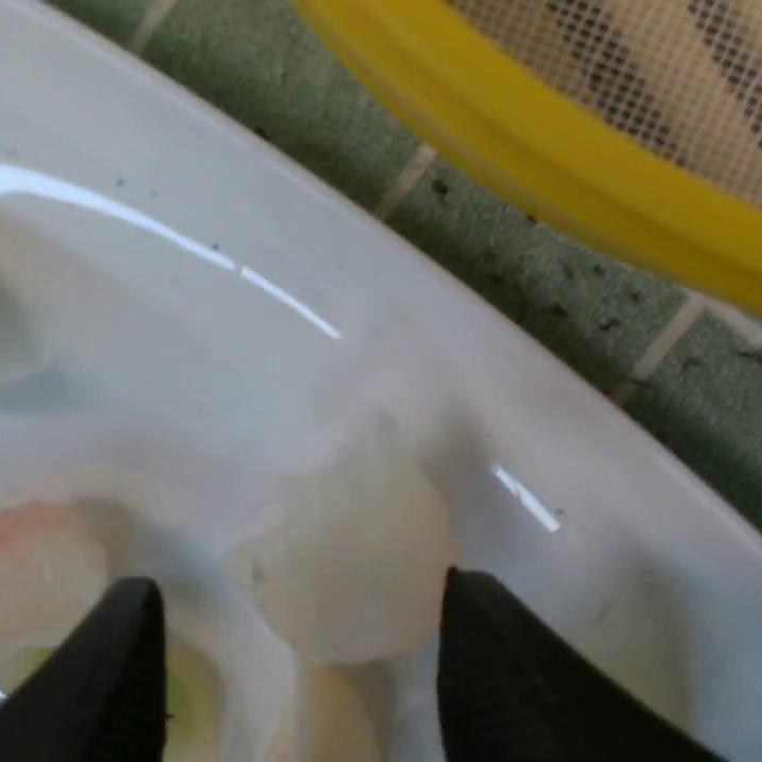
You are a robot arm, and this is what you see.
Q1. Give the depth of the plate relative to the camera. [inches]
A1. 6.3in

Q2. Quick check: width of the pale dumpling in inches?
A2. 1.5in

